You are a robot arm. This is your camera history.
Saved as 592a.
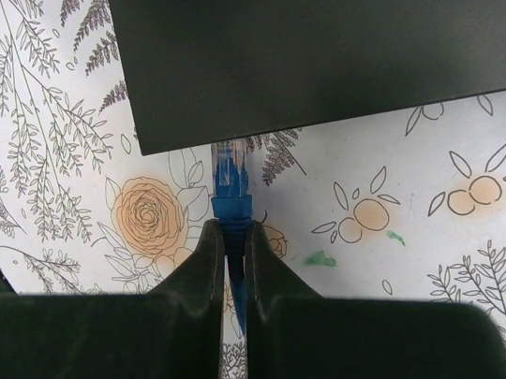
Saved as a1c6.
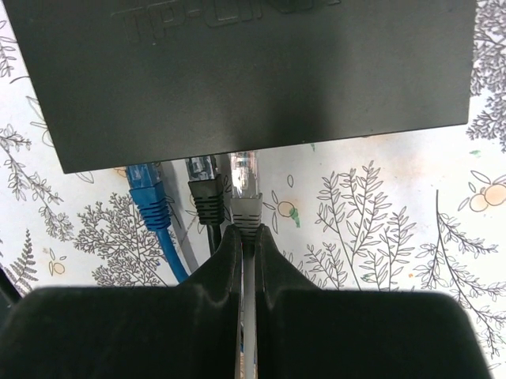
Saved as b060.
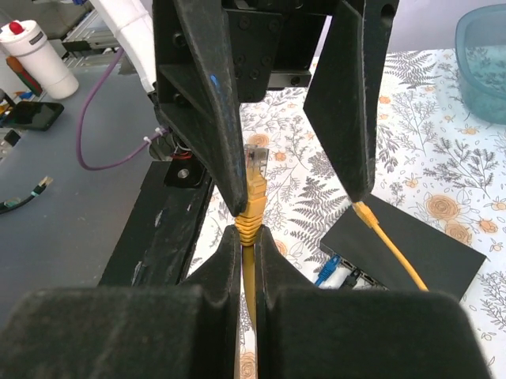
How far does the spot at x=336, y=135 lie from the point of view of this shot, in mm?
150 mm
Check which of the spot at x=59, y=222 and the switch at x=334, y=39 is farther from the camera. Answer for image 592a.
the spot at x=59, y=222
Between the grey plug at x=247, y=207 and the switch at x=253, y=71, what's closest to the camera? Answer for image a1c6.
the switch
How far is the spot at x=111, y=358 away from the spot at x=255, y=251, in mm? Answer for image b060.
83 mm
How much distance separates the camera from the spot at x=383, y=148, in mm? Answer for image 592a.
130 mm
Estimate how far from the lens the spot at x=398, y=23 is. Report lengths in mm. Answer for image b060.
629 mm
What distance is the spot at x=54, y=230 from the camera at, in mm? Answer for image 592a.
194 mm
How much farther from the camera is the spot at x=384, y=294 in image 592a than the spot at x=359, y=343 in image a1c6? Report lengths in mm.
109 mm
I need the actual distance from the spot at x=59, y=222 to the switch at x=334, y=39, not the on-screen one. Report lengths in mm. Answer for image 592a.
165 mm
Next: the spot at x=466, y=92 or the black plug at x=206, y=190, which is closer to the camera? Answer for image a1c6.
the spot at x=466, y=92
